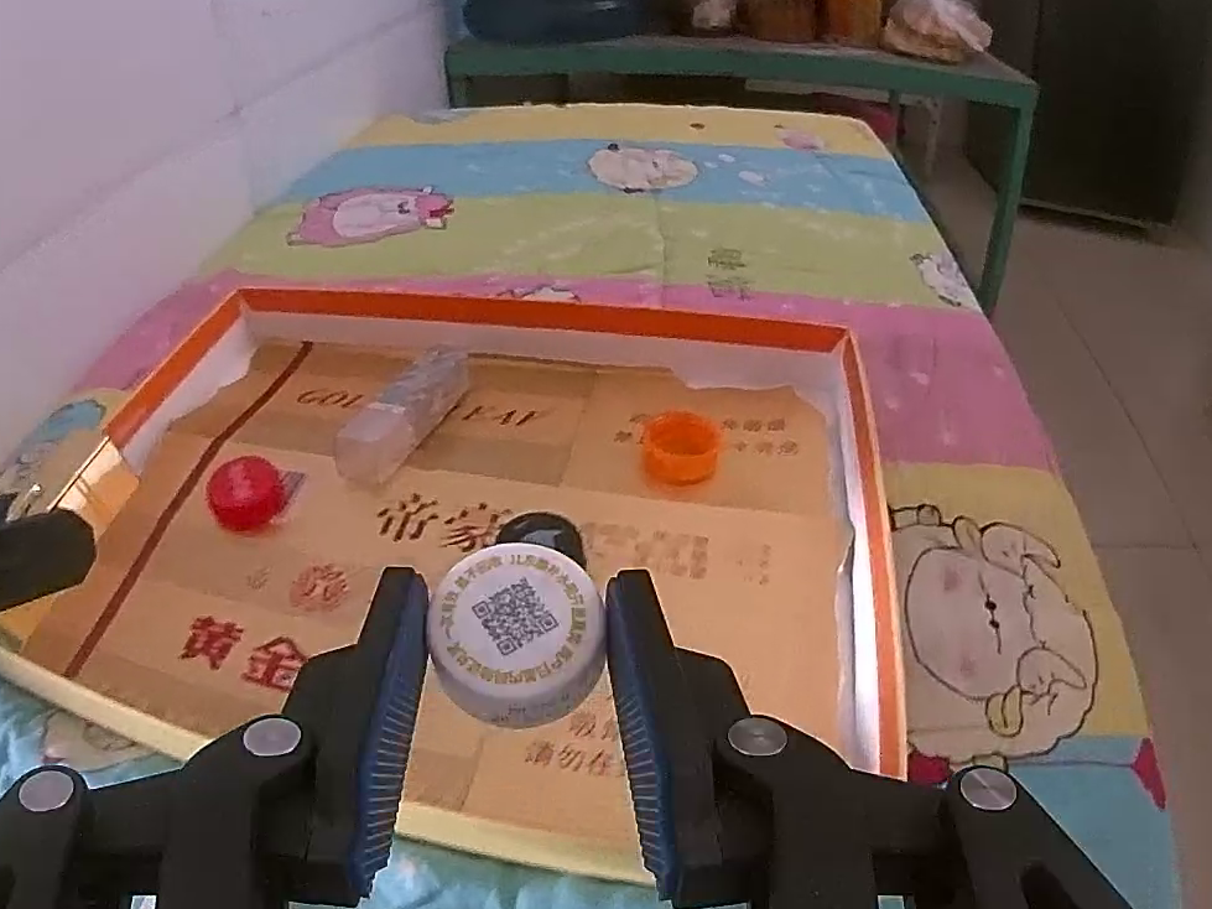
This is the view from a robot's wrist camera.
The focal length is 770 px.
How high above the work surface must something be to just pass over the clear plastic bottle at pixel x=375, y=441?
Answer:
1 inch
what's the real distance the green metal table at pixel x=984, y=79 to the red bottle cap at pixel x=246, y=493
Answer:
39 inches
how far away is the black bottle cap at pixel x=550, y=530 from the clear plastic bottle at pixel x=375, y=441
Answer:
3 inches
